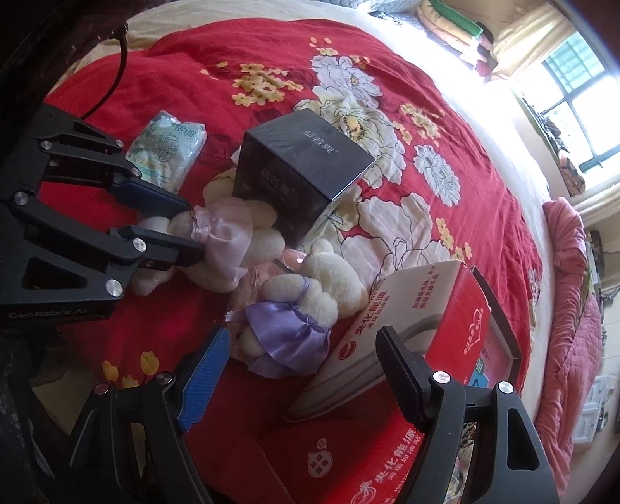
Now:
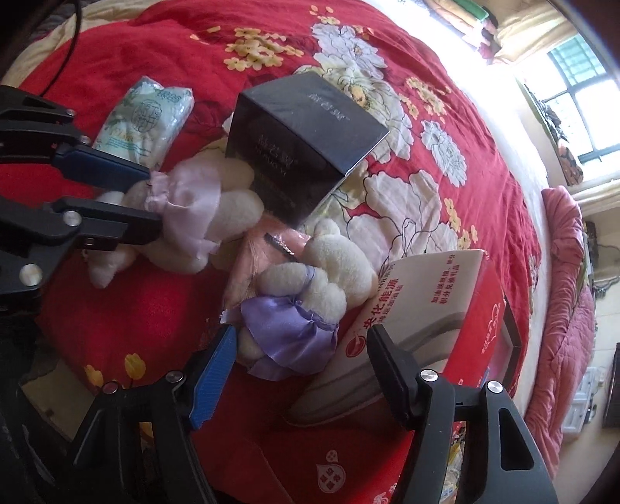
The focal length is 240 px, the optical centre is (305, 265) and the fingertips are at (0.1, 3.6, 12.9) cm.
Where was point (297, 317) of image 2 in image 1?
[295, 319]
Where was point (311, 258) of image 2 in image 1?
[307, 271]
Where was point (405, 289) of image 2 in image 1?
[391, 298]
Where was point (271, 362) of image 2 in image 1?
[271, 360]
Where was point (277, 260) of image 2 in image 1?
[277, 272]
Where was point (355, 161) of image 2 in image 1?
[341, 189]
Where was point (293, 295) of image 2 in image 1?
[292, 301]
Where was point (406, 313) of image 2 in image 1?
[390, 318]
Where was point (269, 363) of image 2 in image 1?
[269, 360]
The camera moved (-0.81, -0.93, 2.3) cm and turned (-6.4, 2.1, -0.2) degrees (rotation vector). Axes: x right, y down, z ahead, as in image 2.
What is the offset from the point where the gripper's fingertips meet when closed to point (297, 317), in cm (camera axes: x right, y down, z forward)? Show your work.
Match in image 1: (295, 319)
Lens distortion: small
With the camera's turn undone = (295, 319) rotated by (6.4, -2.1, 0.2) degrees = (286, 291)
Parallax in y = 291 - 317 = -26 px
Pixels from centre = 291 - 265 = 26 px
Depth = (focal length * move down - pixels from centre * move ahead) / parallax = (240 * (-0.93) - 26 * 2.3) / (-26) = (-223.2 - 59.8) / (-26) = -283 / (-26) = 10.9 cm
Right of the camera = (x - centre x) * depth / focal length = (297 - 305) * 10.9 / 240 = -0.4 cm
Down from the camera = (y - centre y) * depth / focal length = (317 - 265) * 10.9 / 240 = 2.4 cm
From the fingertips = (right, down, depth) - fingertips = (-0.4, 2.4, 10.9) - (0.1, 3.6, 12.9) = (-0.5, -1.2, -2.0) cm
Would closing now pinch that exact spot? maybe
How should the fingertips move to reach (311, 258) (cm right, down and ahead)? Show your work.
Match in image 1: (307, 271)
Lens distortion: small
With the camera's turn undone = (307, 271) rotated by (6.4, -2.1, 0.2) degrees = (298, 244)
Parallax in y = 244 - 258 = -14 px
Pixels from centre = 244 - 265 = -21 px
Depth = (focal length * move down - pixels from centre * move ahead) / parallax = (240 * (-0.93) - (-21) * 2.3) / (-14) = (-223.2 - (-48.3)) / (-14) = -174.9 / (-14) = 12.5 cm
Right of the camera = (x - centre x) * depth / focal length = (311 - 305) * 12.5 / 240 = 0.3 cm
Down from the camera = (y - centre y) * depth / focal length = (258 - 265) * 12.5 / 240 = -0.4 cm
From the fingertips = (right, down, depth) - fingertips = (0.3, -0.4, 12.5) - (0.1, 3.6, 12.9) = (0.2, -4.0, -0.4) cm
Would closing now pinch that exact spot? no
